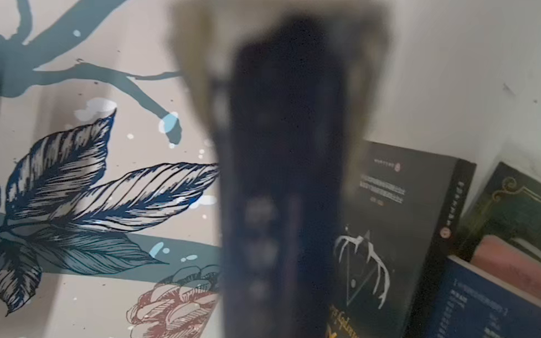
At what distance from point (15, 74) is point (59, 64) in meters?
0.04

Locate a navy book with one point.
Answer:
(274,232)

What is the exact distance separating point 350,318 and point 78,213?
0.37m

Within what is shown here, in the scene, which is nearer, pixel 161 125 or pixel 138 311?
pixel 161 125

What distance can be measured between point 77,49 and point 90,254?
0.894 ft

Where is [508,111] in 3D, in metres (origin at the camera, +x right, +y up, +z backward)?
(0.159, 0.036, -0.249)

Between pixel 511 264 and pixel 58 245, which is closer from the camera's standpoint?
pixel 511 264

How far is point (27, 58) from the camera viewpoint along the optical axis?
0.37 meters

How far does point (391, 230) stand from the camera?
0.27m

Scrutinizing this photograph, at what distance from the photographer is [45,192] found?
0.45 metres

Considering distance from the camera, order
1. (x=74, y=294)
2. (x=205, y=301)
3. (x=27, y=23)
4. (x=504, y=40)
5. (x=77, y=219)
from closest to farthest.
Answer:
1. (x=504, y=40)
2. (x=27, y=23)
3. (x=77, y=219)
4. (x=74, y=294)
5. (x=205, y=301)

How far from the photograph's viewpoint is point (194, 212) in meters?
0.54

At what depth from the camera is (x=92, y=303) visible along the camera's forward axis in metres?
0.57

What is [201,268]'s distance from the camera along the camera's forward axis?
59.6 cm

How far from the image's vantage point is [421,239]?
236 millimetres

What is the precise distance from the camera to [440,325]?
0.22 metres

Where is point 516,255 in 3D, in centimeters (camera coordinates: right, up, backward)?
(13.5, -4.4, -20.7)

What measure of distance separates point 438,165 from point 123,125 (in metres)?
0.35
